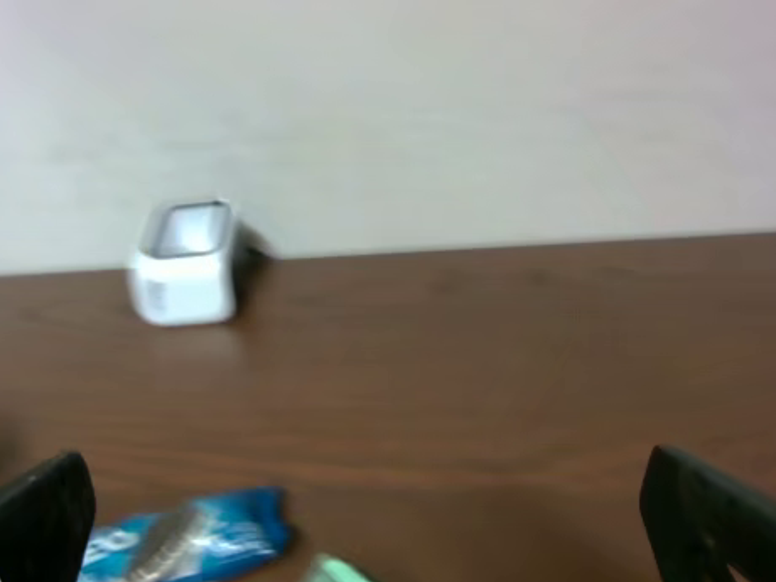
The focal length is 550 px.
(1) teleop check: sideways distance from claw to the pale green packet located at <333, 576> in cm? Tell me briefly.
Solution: 1.3 centimeters left, roughly.
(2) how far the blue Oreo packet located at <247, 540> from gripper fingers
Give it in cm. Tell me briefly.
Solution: The gap is 20.5 centimeters.
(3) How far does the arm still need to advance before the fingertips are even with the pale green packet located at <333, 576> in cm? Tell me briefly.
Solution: 11.3 centimeters.
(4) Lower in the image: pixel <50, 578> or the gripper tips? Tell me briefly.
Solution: Pixel <50, 578> is lower in the image.
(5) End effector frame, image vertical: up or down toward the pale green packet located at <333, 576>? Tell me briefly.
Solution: Down, toward the pale green packet located at <333, 576>.
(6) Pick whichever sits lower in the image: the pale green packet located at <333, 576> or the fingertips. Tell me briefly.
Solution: In the image, the pale green packet located at <333, 576> appears lower than the fingertips.
